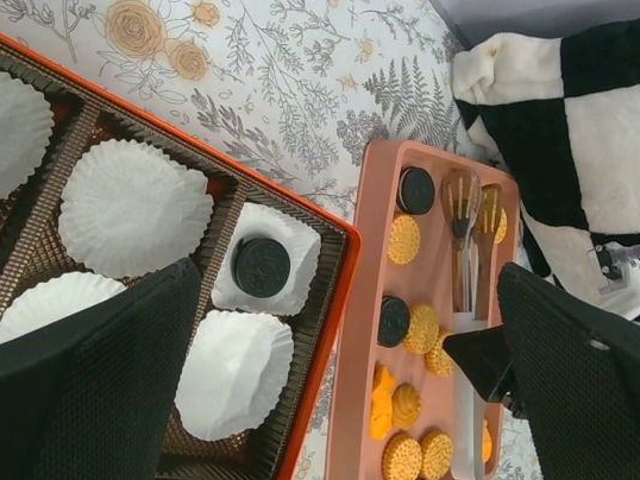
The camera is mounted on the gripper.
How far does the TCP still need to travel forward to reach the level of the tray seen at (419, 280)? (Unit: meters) Approx. 0.188 meters.
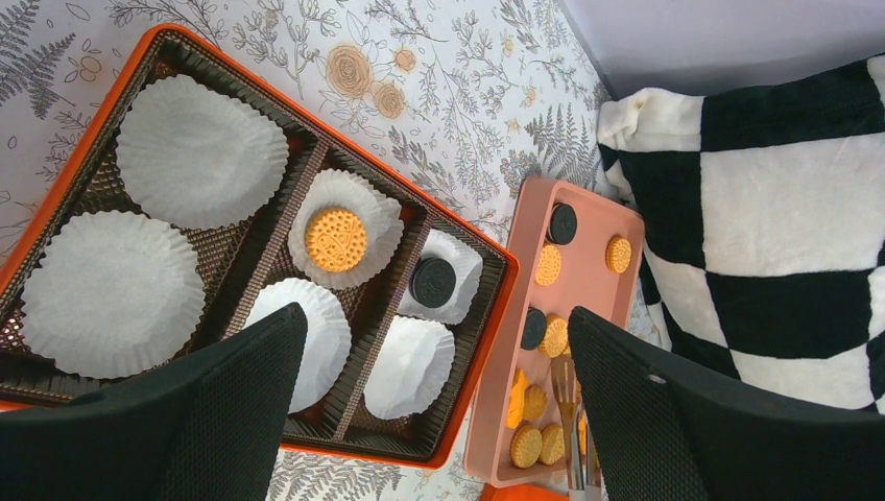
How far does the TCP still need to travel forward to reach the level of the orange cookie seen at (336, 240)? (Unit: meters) Approx. 0.142 meters.
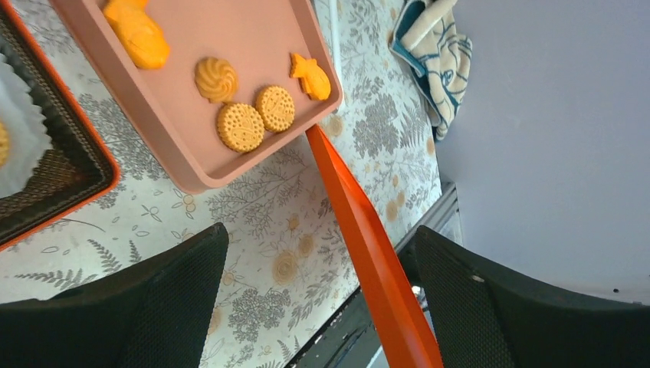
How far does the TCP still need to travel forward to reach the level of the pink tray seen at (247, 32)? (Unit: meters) Approx. 0.249 meters.
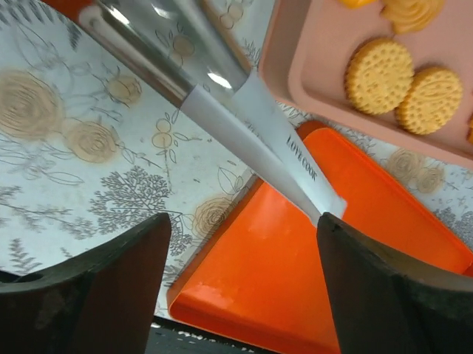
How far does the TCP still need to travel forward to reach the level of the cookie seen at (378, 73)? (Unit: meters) Approx. 0.101 meters.
